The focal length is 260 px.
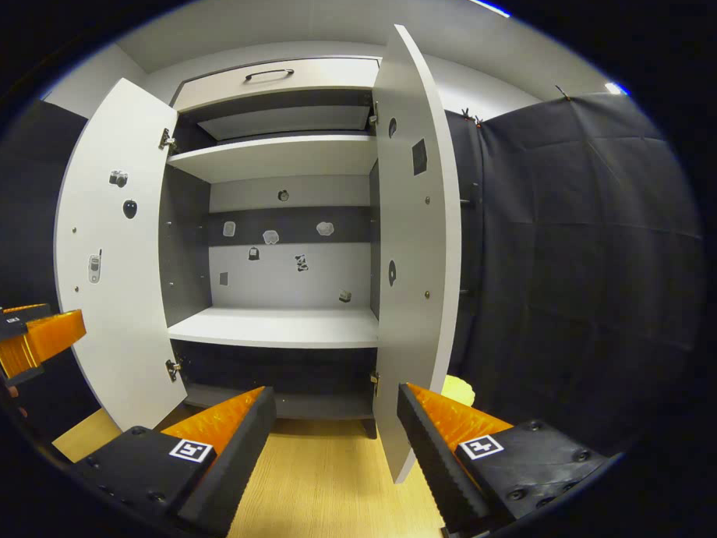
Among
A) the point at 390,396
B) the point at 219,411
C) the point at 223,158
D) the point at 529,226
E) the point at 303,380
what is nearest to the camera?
the point at 219,411

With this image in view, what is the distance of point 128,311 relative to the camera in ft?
0.97

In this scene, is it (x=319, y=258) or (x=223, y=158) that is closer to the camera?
(x=223, y=158)

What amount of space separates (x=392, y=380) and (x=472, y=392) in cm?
42.3

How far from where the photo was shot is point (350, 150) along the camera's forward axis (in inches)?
20.17

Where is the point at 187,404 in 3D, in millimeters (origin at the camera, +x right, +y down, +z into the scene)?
(-426, 390, 430)

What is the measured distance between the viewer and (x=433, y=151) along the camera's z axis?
191 millimetres

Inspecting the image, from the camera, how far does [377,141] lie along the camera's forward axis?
1.415 ft

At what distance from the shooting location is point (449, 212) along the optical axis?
18.5cm

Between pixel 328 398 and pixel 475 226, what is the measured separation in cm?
96.0

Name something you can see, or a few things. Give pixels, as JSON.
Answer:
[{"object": "floor", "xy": [324, 490]}]

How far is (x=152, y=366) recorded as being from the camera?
337mm

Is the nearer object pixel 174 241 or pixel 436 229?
pixel 436 229

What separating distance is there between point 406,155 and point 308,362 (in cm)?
70.2

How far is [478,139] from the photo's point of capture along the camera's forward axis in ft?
3.35

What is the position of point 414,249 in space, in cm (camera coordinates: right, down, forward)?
(6.1, -2.5, 26.8)

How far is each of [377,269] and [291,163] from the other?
38.1 cm

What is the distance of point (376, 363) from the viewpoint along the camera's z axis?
1.550ft
